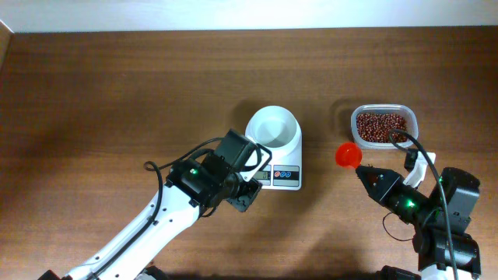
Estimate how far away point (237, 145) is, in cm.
57.5
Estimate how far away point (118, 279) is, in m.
0.429
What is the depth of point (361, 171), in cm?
74.1
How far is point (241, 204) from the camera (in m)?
0.685
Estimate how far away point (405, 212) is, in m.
0.640
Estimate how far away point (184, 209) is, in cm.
49.4
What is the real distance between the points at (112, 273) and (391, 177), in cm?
49.0
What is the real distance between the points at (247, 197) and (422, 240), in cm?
30.6
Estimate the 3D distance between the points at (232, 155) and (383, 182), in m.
0.311
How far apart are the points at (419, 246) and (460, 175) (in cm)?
13.9
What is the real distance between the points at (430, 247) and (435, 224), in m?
0.051
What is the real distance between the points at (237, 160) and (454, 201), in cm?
34.9
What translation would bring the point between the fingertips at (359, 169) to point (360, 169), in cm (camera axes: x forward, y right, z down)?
-0.6, 0.1, -0.2
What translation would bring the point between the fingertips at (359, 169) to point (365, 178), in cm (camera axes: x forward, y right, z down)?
-2.4, 0.5, 1.5
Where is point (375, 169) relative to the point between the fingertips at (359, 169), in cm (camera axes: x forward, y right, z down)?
-3.3, 2.3, -0.3
